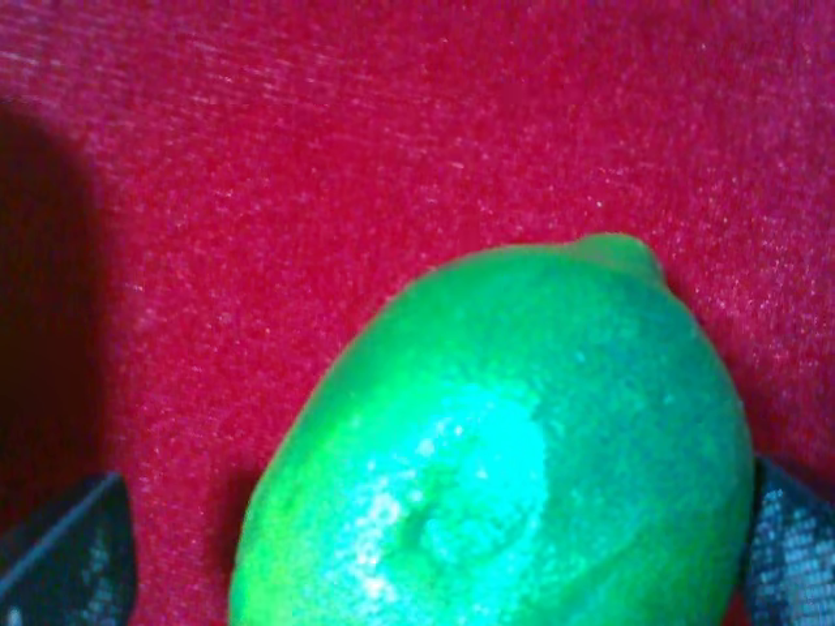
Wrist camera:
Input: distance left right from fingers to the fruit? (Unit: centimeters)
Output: Right by 0.8 cm.
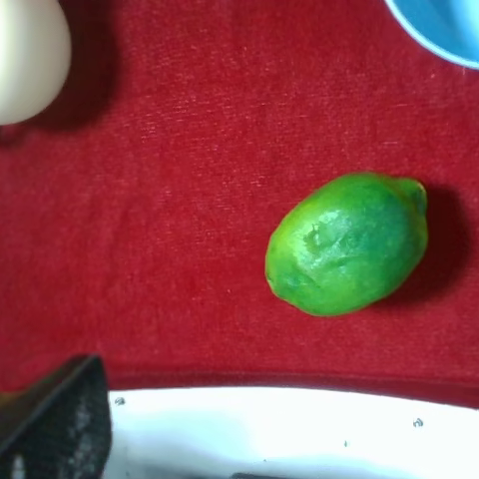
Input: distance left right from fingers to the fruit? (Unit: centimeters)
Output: Right by 1.0 cm.
